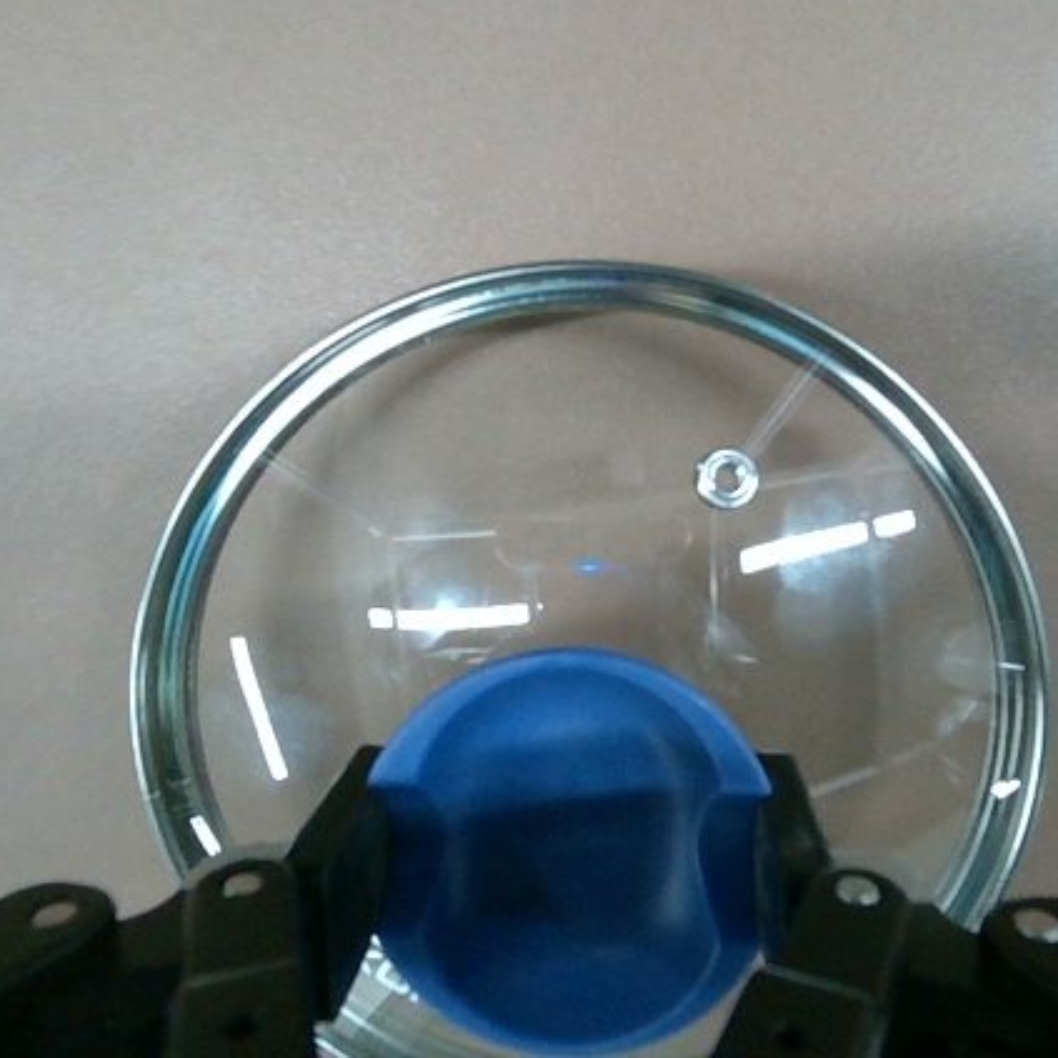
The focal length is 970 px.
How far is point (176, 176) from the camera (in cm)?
20.3
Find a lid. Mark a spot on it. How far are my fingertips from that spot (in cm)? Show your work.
Where the fingertips would meet: pixel (574, 835), depth ≈ 16.4 cm
Lid: pixel (646, 463), depth ≈ 20.6 cm
Forward = object depth − fingertip depth = 20.6 − 16.4 = 4.2 cm
Right of the fingertips ≈ 1.3 cm
Down from the fingertips ≈ -6.3 cm
Straight-line distance = √(forward² + right² + down²) = √(4.2² + 1.3² + (-6.3)²) = 7.7 cm
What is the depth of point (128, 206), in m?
0.203
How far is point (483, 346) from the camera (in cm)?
20.2
